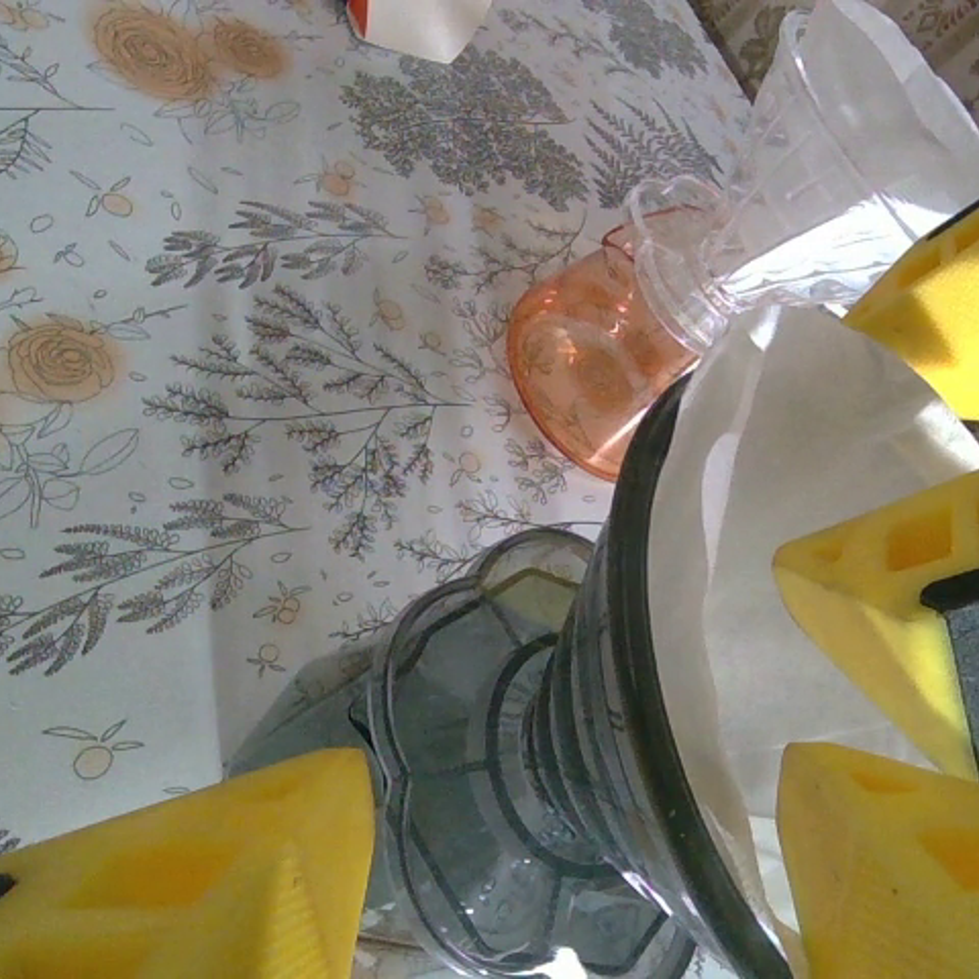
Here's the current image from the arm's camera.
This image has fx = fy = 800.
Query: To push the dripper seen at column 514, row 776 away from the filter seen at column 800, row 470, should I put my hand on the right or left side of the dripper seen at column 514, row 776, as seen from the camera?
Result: right
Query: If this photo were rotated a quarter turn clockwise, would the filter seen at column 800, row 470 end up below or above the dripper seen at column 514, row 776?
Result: below
